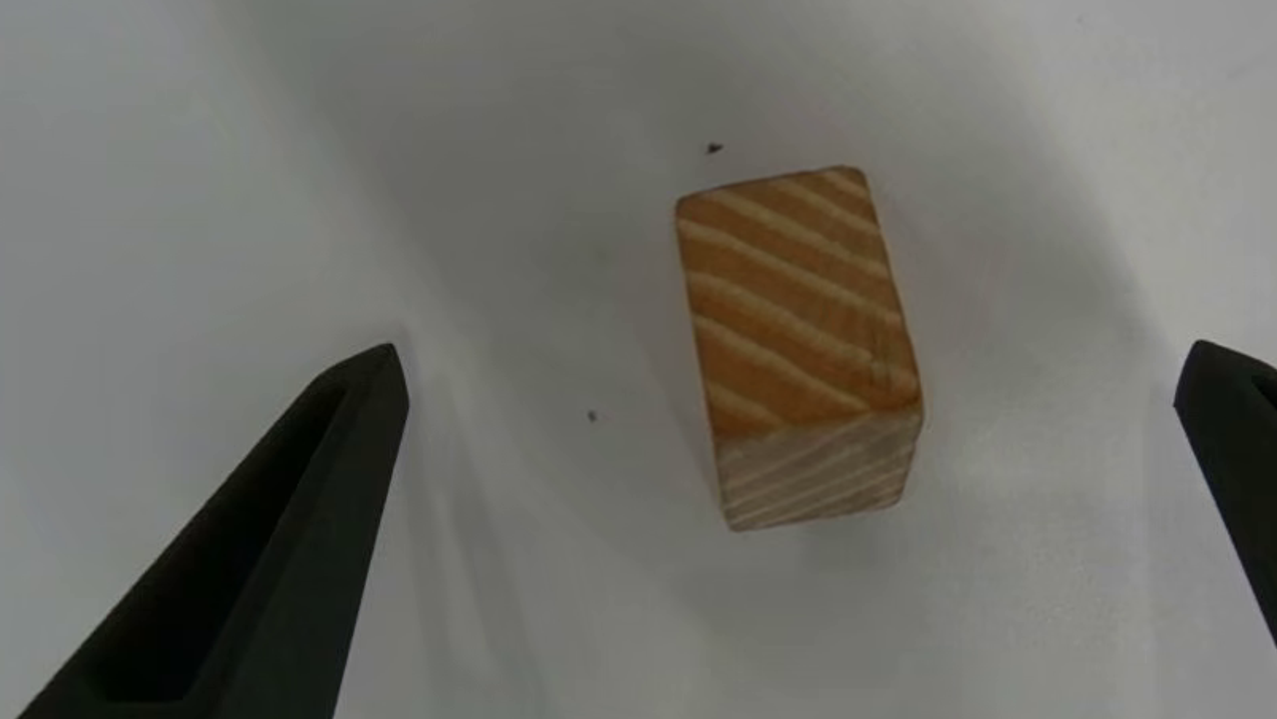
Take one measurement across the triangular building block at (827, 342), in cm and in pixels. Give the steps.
Physical size ≈ 2.5 cm
Edges: (699, 363), (909, 329)
Apparent size = √((909 - 699)² + (363 - 329)²) = 213 px
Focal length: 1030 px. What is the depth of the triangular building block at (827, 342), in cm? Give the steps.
Depth = focal length × physical size / apparent size = 1030 × 2.5 / 213 = 12.1 cm
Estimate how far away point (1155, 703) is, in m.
0.164
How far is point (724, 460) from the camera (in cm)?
12.2
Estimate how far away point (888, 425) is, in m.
0.121
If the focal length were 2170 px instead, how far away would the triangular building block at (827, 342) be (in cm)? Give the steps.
Depth = focal length × physical size / apparent size = 2170 × 2.5 / 213 = 25.5 cm
